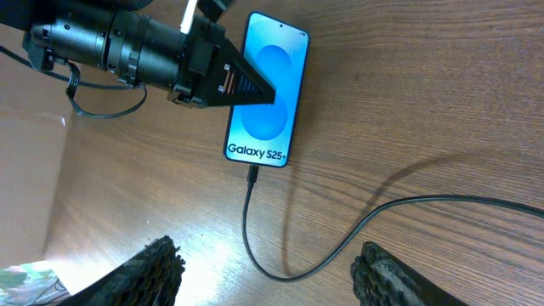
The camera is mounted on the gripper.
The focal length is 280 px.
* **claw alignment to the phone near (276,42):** Right: 0.01 meters and up: 0.06 meters.
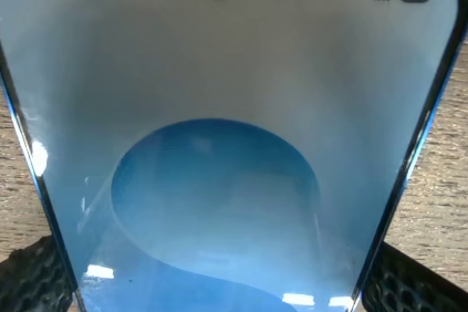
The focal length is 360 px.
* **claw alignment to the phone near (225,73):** Right: 0.00 meters and up: 0.05 meters.
